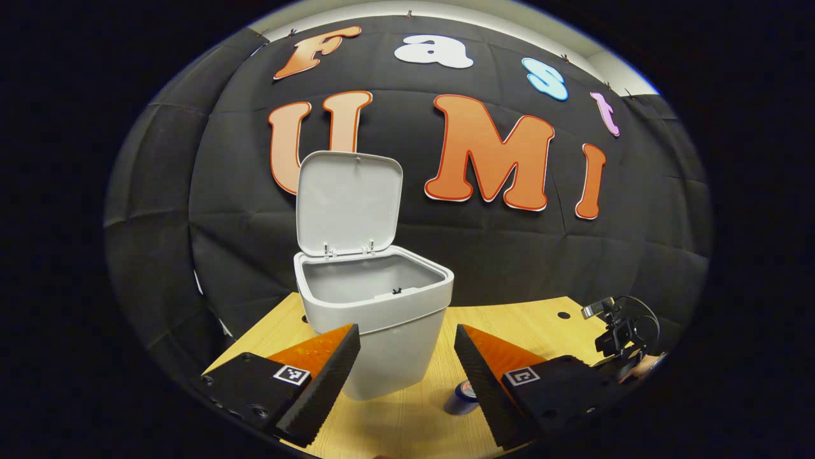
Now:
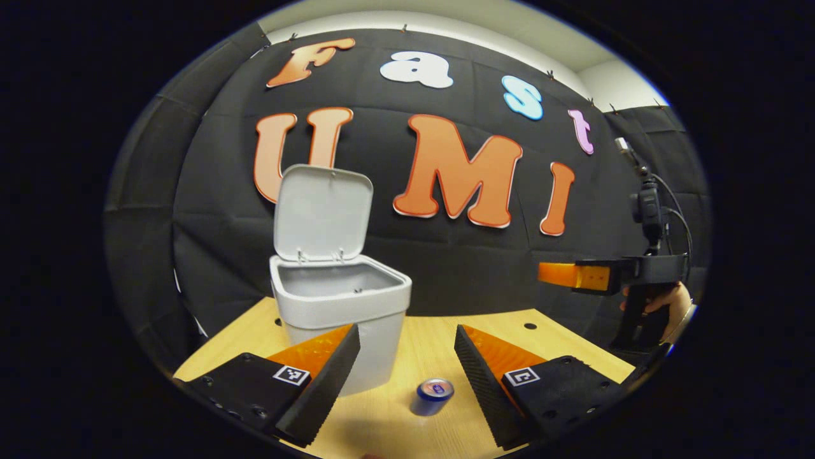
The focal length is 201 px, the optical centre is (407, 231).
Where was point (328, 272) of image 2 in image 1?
[358, 266]
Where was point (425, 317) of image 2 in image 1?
[460, 308]
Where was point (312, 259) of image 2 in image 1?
[340, 253]
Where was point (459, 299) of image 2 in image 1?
[494, 289]
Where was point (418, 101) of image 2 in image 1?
[439, 82]
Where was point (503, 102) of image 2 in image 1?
[527, 82]
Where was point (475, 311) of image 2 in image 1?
[509, 300]
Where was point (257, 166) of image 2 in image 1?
[273, 159]
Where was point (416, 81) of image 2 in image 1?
[434, 62]
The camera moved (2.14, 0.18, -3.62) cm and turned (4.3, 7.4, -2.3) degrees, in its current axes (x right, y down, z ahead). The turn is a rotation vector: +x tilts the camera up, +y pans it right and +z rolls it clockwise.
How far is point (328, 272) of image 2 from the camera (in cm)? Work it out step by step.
Match in image 1: (358, 266)
Lens distortion: too large to triangulate
Estimated depth ≈ 41.1 cm
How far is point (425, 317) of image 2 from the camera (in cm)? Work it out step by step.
Match in image 1: (460, 308)
Lens distortion: too large to triangulate
Estimated depth ≈ 65.7 cm
